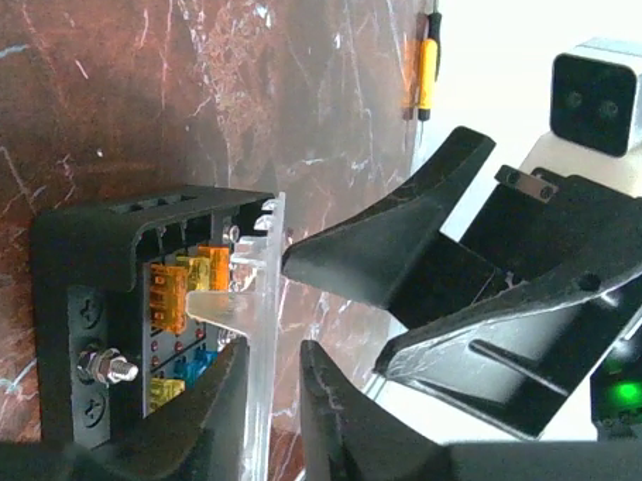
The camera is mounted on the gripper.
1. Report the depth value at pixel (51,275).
~13.5 centimetres
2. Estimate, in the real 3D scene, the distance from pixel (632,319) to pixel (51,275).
~19.6 centimetres
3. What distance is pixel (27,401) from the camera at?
~14.1 centimetres
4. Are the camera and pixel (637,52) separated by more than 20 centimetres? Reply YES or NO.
YES
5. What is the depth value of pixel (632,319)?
~20.7 centimetres
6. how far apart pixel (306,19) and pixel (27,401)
~23.6 centimetres
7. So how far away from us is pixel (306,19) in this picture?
~29.9 centimetres
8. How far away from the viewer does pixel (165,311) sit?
~15.1 centimetres
